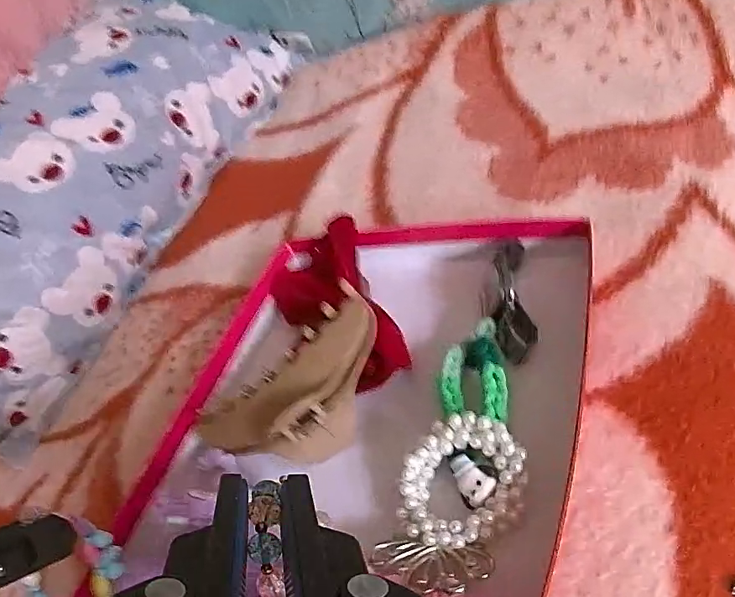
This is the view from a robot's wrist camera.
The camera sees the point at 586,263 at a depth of 26.4 centimetres.
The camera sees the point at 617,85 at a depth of 35.5 centimetres.
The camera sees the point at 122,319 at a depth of 43.5 centimetres.
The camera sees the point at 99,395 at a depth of 36.6 centimetres.
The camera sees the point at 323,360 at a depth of 24.9 centimetres.
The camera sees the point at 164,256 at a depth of 47.7 centimetres.
